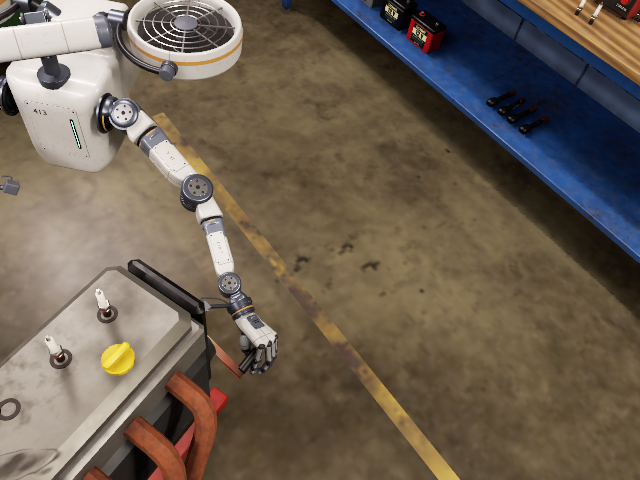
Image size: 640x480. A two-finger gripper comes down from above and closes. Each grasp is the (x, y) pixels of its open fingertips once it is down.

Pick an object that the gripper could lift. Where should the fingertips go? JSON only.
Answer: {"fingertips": [[86, 310], [119, 292]]}

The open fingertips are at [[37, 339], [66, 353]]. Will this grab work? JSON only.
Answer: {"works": true}

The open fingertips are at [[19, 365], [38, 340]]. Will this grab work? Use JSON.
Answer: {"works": false, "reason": "misses"}

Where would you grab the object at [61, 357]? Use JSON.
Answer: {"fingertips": [[42, 353], [63, 340]]}

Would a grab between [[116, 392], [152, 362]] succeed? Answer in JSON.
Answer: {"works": false, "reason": "misses"}

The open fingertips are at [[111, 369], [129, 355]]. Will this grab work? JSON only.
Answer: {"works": false, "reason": "too_narrow"}

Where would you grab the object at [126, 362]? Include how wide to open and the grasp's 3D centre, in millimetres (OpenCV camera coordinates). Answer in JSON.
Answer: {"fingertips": [[111, 353], [135, 372]], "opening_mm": 54, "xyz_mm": [-317, 198, 893]}

